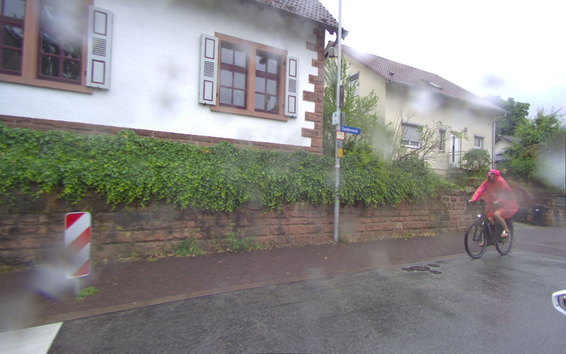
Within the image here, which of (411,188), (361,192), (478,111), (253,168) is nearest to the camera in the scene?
(253,168)

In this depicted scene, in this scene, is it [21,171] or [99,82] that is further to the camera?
[99,82]

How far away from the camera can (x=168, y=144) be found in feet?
18.5

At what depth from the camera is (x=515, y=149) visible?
1918 cm

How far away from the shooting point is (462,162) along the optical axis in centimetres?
1627

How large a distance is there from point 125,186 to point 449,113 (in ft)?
59.6

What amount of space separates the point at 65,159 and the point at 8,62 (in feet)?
10.4

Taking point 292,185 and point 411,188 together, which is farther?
point 411,188

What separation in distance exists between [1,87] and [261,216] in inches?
235

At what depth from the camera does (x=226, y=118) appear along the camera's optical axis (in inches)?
319

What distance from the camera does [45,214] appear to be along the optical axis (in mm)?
4671

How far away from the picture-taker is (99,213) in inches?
194

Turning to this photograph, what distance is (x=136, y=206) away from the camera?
5202mm

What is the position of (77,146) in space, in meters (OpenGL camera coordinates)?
(-3.51, 0.53, -4.91)

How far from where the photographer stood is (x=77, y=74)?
21.4 ft

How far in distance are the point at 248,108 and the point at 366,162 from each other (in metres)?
3.66

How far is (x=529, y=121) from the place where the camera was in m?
22.1

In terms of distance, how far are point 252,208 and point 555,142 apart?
21.5 metres

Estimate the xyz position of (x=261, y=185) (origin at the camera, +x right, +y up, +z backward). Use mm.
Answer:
(-534, -145, -6390)

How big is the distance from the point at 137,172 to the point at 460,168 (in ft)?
54.7

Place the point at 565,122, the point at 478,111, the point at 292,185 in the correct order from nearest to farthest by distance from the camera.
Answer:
the point at 292,185 → the point at 478,111 → the point at 565,122

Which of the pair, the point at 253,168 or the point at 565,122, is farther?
the point at 565,122

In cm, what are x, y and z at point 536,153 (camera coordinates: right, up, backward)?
(1541, 152, -1780)
